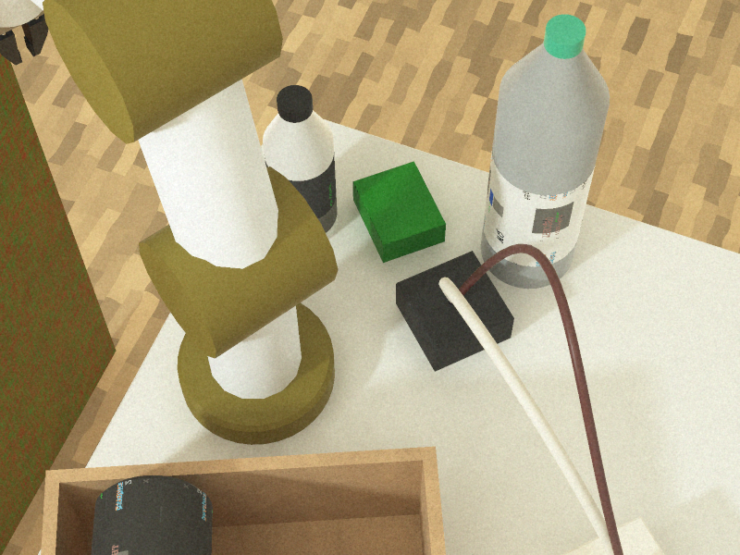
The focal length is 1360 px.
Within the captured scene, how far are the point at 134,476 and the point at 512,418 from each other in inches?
13.51

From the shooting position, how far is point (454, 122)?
2359 mm

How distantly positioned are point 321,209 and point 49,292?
71.4 centimetres

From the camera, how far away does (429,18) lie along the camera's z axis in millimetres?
2479

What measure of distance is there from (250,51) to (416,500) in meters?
0.433

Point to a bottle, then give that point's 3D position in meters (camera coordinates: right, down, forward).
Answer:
(303, 153), at (-0.057, -0.106, 1.162)

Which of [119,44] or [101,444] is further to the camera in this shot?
[101,444]

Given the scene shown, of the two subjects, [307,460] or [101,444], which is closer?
[307,460]

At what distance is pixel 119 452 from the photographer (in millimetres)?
1179

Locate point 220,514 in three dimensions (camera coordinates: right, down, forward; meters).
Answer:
(-0.123, 0.195, 1.117)

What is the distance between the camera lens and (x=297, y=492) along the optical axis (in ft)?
3.561

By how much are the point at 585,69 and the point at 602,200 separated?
1258 millimetres

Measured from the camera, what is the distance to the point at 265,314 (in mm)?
1019

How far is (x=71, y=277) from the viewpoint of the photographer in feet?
6.176

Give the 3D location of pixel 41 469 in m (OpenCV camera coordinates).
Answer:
(-0.485, 0.283, 2.005)

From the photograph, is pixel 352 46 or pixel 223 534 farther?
pixel 352 46

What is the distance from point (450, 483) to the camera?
45.76 inches

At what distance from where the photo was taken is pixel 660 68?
2416 millimetres
